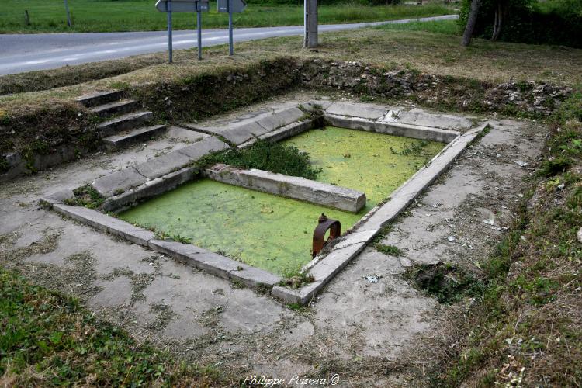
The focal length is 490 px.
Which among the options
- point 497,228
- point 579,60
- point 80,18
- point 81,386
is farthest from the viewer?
point 80,18

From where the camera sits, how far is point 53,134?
6.85 meters

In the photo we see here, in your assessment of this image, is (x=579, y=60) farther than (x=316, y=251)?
Yes

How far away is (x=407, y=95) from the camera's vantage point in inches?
404

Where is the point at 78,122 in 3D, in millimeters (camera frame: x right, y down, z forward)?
(-3107, -1051, 7230)

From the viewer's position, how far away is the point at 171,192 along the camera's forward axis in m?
6.71

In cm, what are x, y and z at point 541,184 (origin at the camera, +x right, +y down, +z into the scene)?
(293, -11, 578)

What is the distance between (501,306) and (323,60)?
8595mm

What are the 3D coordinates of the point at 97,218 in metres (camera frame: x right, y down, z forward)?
(-2.08, 0.26, 5.30)

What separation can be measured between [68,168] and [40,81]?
2908 mm

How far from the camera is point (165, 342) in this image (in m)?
3.56

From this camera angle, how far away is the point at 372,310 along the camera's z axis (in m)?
3.93

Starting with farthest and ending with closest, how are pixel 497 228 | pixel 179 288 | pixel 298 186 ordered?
pixel 298 186 → pixel 497 228 → pixel 179 288

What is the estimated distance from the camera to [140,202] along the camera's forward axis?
6.34 metres

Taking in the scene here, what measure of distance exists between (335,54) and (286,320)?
935cm

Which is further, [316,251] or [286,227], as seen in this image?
[286,227]

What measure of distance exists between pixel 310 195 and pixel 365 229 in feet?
4.42

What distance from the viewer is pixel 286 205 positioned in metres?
6.42

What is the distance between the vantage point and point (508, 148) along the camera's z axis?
7.53 metres

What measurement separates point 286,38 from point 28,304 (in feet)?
40.7

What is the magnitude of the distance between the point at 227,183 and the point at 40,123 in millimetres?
2705

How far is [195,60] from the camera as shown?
34.3 ft

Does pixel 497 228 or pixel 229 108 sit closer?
pixel 497 228
